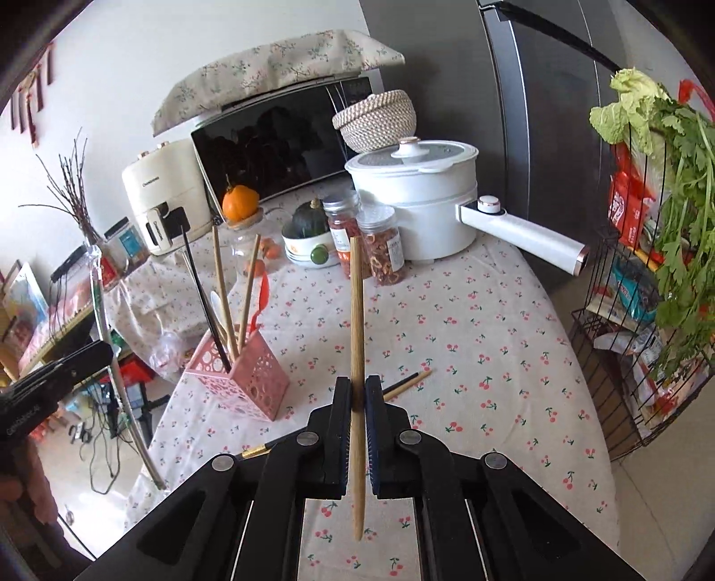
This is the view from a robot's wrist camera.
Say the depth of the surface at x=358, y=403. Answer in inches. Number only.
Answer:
4.7
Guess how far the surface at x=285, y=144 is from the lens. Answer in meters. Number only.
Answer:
0.538
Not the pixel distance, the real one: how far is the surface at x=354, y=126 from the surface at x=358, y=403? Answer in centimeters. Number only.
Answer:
49.7
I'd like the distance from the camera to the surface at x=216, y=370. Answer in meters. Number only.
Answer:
0.299
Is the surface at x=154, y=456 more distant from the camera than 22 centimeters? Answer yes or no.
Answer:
yes
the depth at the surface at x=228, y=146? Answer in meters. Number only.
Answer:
0.485
